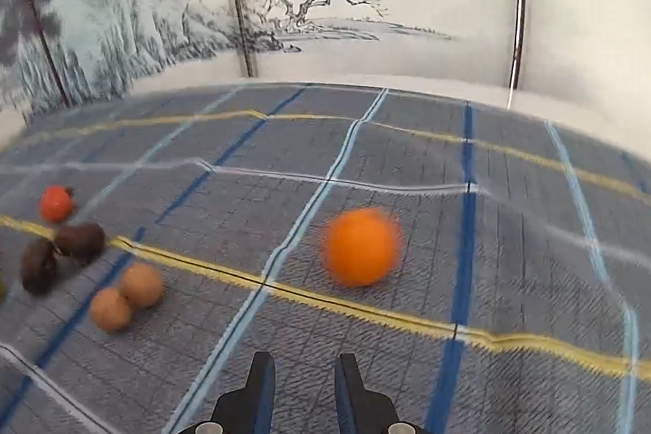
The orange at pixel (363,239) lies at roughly 16.4 centimeters from the camera.
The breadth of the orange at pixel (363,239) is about 3.9 centimeters.
